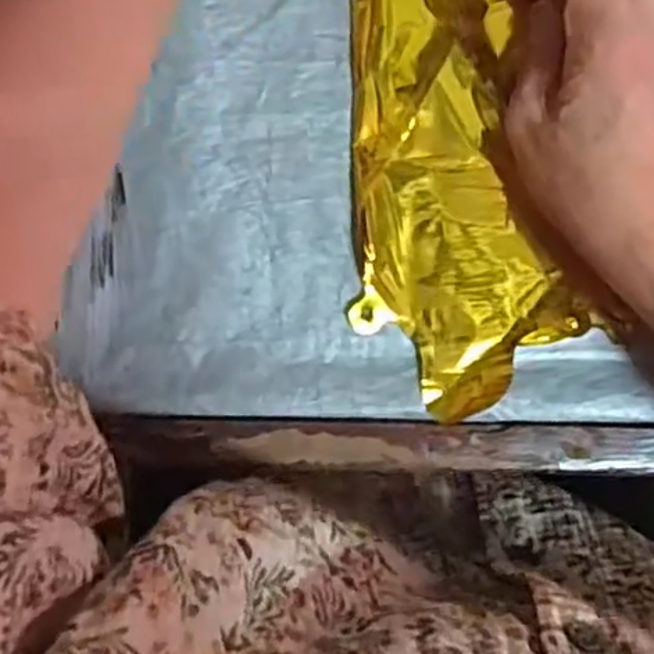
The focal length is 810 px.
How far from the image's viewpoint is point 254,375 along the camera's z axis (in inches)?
14.74

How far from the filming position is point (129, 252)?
375 millimetres

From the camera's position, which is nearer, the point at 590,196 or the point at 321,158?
the point at 590,196

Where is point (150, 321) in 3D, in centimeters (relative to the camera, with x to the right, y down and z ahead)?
(-8.1, -0.4, 37.5)

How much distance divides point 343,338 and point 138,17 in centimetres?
17.3

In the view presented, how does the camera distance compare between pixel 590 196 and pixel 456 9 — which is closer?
pixel 590 196

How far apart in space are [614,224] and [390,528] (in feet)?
0.569

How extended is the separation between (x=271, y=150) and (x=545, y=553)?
21.8cm

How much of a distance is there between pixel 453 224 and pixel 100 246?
0.533 feet

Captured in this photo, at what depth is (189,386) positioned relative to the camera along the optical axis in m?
0.375

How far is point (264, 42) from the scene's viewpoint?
0.378 metres

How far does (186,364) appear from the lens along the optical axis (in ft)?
1.230

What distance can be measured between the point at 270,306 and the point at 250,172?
0.208 ft

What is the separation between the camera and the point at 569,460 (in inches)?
14.37

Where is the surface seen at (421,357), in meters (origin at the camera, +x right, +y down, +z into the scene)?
(0.043, 0.012, 0.373)

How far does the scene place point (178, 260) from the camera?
0.378 meters

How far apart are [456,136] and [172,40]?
142mm

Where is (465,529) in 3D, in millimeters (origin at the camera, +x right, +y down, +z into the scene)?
(64, 91, 391)

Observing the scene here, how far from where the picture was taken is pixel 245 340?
1.235 feet

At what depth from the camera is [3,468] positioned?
0.660 ft

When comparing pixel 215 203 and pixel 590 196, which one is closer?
pixel 590 196
